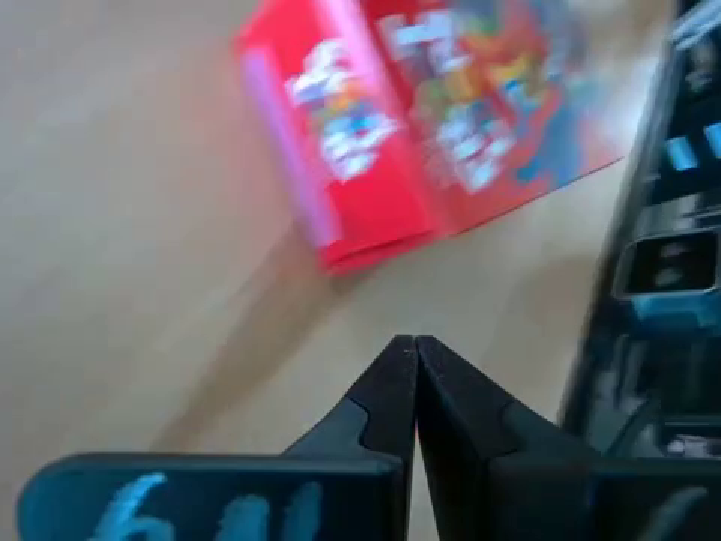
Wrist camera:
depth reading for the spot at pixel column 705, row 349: 19.8 cm
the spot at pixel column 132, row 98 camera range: 11.3 cm
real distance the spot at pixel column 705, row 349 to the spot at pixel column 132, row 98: 22.7 cm
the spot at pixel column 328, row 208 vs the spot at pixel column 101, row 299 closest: the spot at pixel column 101, row 299
